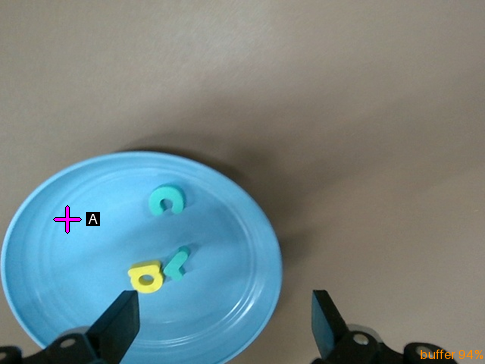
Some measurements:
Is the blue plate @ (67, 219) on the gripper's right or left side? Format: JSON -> {"answer": "left"}
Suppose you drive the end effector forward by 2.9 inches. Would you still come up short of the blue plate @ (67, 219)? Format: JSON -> {"answer": false}
